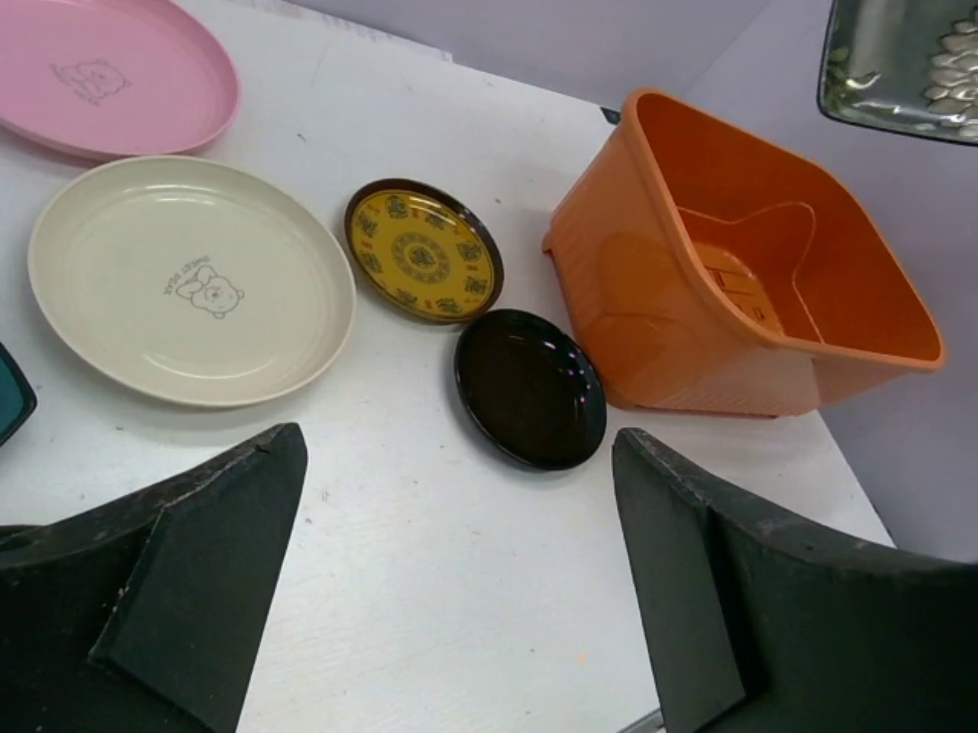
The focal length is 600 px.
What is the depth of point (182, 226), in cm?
42.0
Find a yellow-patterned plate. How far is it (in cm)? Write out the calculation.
Location: (422, 248)
Endpoints: (362, 189), (484, 311)
Apparent size = sqrt((484 - 362)**2 + (311 - 189)**2) = 173 px
Actual size ~ 14.9 cm
Depth = focal length * actual size / apparent size = 600 * 14.9 / 173 = 51.7 cm
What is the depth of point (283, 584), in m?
0.35
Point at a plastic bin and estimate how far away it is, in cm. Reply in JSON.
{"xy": [769, 271], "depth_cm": 76.9}
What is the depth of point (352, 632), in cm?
35.5
